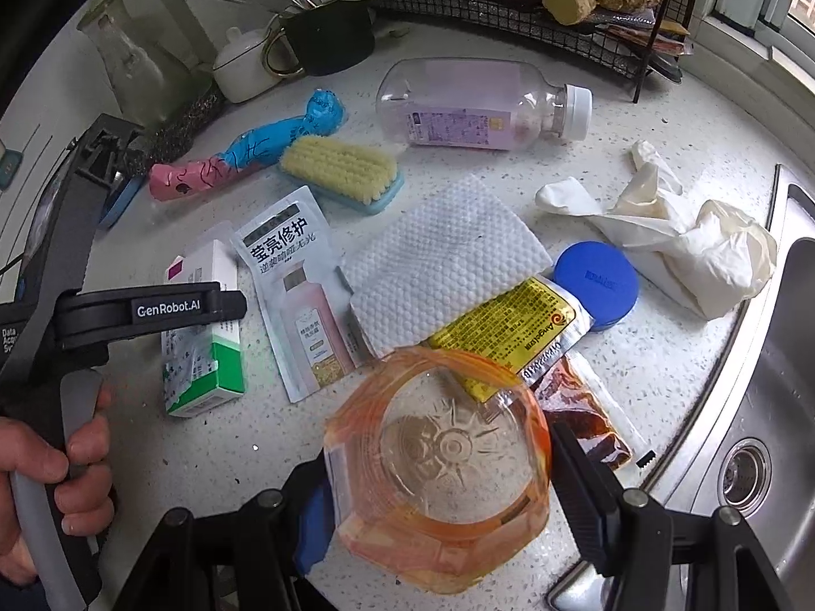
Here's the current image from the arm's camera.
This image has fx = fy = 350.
### Would a sleeve tailored to the blue lid located at (593, 271) be too loose on the white paper towel located at (461, 248)?
no

### Which word should not go in the gap of 'in real life, the white paper towel located at (461, 248) is ___ than the blue lid located at (593, 271)', bigger or smaller?
smaller

